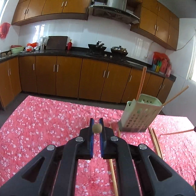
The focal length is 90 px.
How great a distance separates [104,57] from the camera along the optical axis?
132.4cm

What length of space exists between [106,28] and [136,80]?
3.871 ft

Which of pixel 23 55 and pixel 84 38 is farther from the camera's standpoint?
pixel 84 38

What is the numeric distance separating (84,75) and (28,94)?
1.11 meters

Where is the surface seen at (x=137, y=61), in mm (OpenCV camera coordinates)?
(888, -821, 1836)

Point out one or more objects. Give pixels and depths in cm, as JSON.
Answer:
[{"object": "pale green perforated utensil holder", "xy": [140, 114], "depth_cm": 29.3}, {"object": "table", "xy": [36, 120], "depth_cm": 28.4}, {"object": "cutting board", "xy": [56, 43], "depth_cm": 144.0}, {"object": "wooden chopstick", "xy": [96, 128], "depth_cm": 9.1}]

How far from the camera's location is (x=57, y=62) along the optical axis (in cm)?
118.9

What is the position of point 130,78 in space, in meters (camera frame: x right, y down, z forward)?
(0.546, -0.327, 1.437)

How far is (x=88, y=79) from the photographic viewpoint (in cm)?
138.6

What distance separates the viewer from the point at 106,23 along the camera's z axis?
4.563ft

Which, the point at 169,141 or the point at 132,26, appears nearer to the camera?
the point at 169,141

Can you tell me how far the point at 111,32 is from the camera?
59.15 inches

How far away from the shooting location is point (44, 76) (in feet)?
4.18

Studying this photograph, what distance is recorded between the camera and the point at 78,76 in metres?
1.34

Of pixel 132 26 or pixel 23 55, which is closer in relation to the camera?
pixel 23 55

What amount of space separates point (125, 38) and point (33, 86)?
78.54 inches

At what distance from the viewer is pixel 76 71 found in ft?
4.27

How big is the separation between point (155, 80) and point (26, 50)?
263.6 centimetres
